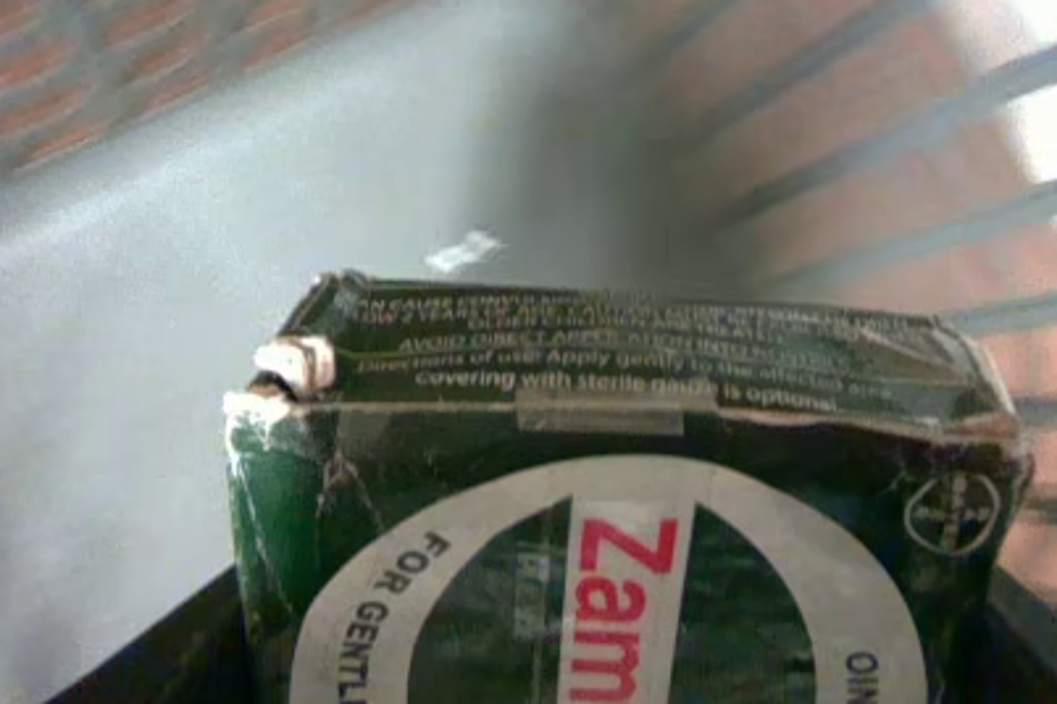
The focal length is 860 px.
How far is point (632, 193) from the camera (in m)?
0.355
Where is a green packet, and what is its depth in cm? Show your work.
Location: (624, 510)
Edges: (232, 510), (1013, 510)
Apparent span = 1013 − 232 = 781 px
Real span ≈ 6.0 cm
Depth = focal length × real span ÷ apparent span = 860 × 6.0 ÷ 781 = 6.6 cm
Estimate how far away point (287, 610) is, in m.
0.066
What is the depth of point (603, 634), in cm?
6.8
